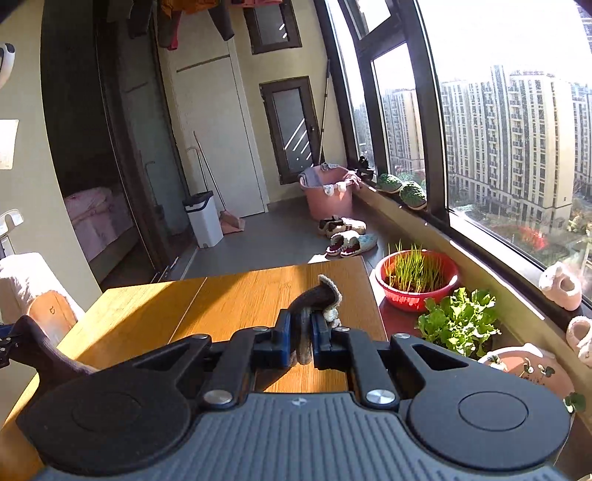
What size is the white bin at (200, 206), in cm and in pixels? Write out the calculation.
Actual size ≈ 43.5 cm
Opposite edges: (196, 193), (210, 247)
Apparent size = √((210 - 196)² + (247 - 193)²) = 56 px
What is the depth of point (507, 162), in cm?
77.9
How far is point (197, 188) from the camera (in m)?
2.469
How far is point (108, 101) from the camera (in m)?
1.226
